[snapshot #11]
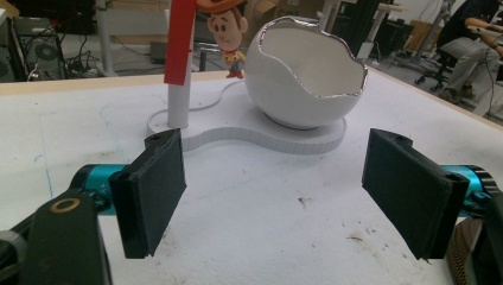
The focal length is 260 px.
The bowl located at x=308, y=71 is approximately 12.4 centimeters in width.
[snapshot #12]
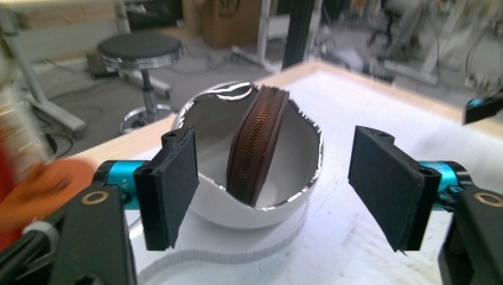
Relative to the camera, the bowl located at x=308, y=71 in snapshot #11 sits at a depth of 33.0 centimeters.
